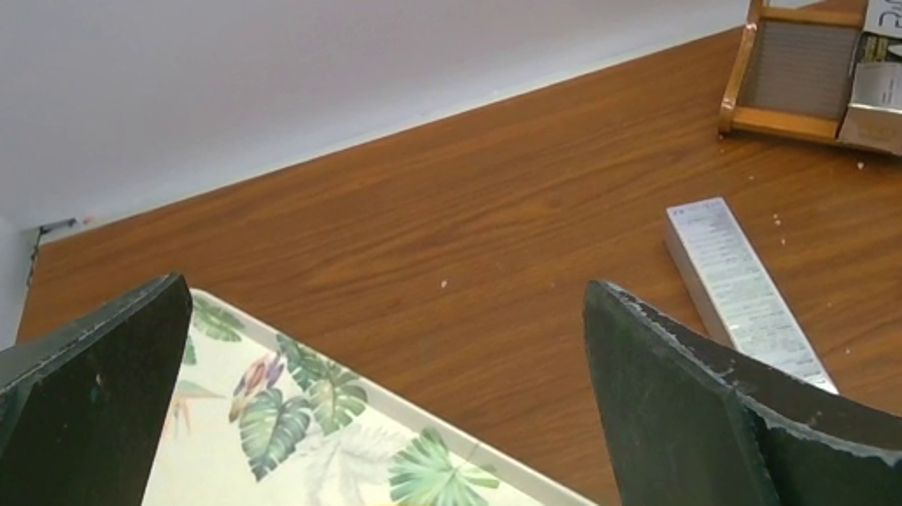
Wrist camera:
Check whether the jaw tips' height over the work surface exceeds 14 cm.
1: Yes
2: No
1
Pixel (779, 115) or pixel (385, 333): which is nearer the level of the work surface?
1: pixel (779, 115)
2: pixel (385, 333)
2
